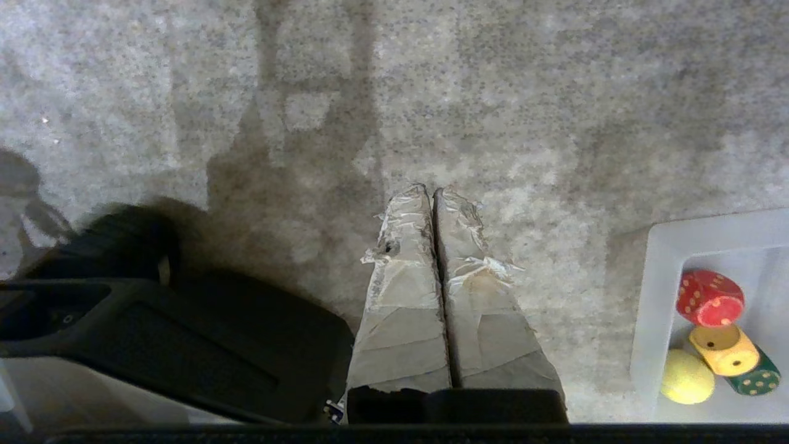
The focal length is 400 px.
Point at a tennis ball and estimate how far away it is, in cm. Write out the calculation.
Position in the image: (688, 378)
Opposite edges: (684, 403), (693, 356)
Size in pixels = sqrt((693 - 684)^2 + (403 - 356)^2) = 48 px
Actual size ≈ 6.0 cm
Depth = focal length * actual size / size in pixels = 400 * 6.0 / 48 = 50.0 cm
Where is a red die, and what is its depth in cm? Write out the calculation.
Position in the image: (711, 301)
Opposite edges: (705, 326), (717, 273)
Size in pixels = sqrt((717 - 705)^2 + (326 - 273)^2) = 54 px
Actual size ≈ 6.2 cm
Depth = focal length * actual size / size in pixels = 400 * 6.2 / 54 = 45.9 cm
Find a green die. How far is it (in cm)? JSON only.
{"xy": [754, 383], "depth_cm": 48.2}
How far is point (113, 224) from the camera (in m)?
0.427
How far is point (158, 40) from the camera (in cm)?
37.7
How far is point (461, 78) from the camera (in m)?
0.380
